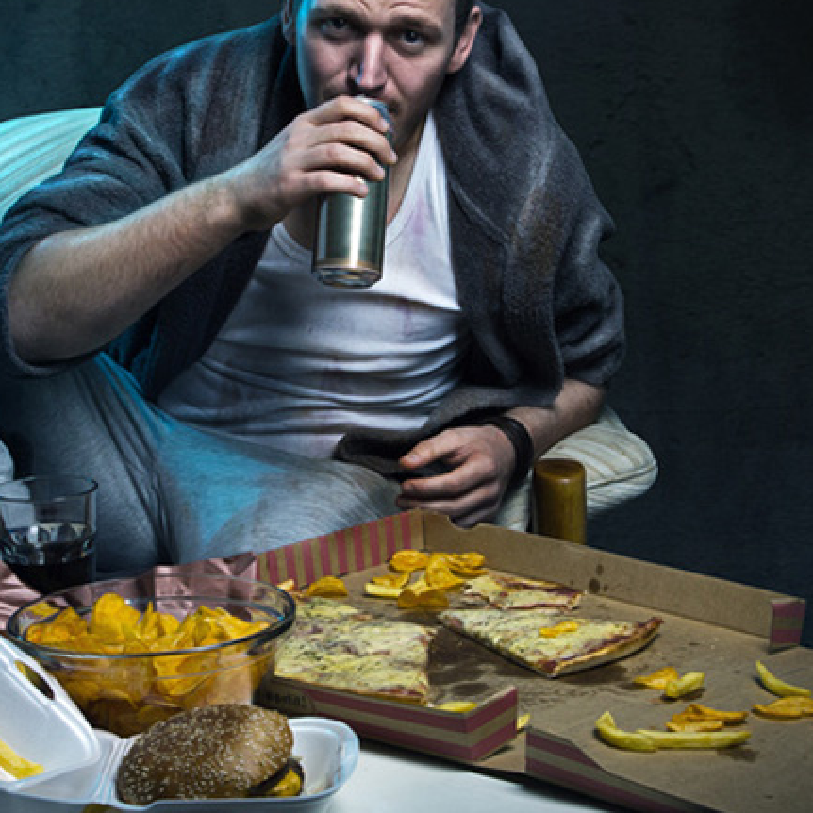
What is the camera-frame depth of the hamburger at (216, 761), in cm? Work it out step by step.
Opposite edges: (116, 775), (296, 761)
True size across the line of sight ≈ 11.1 cm
Apparent size = √((296 − 116)² + (775 − 761)²) = 181 px
Focal length ≈ 1310 px
Distance = focal length × true size ÷ apparent size = 1310 × 11.1 ÷ 181 = 80.3 cm
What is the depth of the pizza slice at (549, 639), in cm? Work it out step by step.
Opposite edges: (438, 616), (657, 633)
True size across the line of sight ≈ 19.2 cm
Apparent size = √((657 − 438)² + (633 − 616)²) = 220 px
Distance = focal length × true size ÷ apparent size = 1310 × 19.2 ÷ 220 = 114.3 cm
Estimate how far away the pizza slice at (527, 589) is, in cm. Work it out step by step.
Opposite edges: (464, 584), (578, 604)
True size across the line of sight ≈ 11.4 cm
Apparent size = √((578 − 464)² + (604 − 584)²) = 116 px
Distance = focal length × true size ÷ apparent size = 1310 × 11.4 ÷ 116 = 128.7 cm
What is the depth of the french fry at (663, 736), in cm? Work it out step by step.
Opposite edges: (593, 725), (746, 742)
True size across the line of sight ≈ 11.0 cm
Apparent size = √((746 − 593)² + (742 − 725)²) = 154 px
Distance = focal length × true size ÷ apparent size = 1310 × 11.0 ÷ 154 = 93.6 cm
